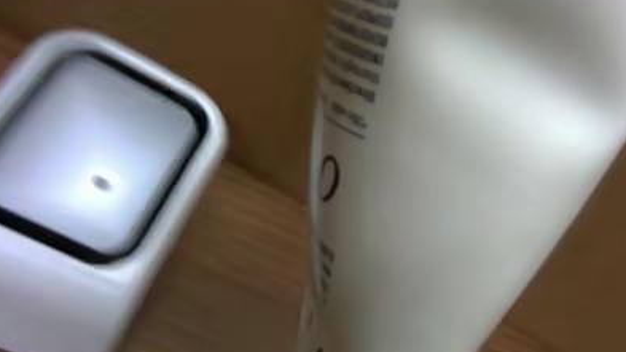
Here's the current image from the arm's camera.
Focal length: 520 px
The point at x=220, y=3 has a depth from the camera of 28.4 centimeters.
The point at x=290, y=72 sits 29.7 centimeters from the camera.
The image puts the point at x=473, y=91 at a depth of 6.1 centimeters.
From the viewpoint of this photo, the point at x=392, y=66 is 6.3 centimeters away.
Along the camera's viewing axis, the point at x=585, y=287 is 32.6 centimeters out.
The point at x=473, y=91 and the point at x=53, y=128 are 20.4 centimeters apart.
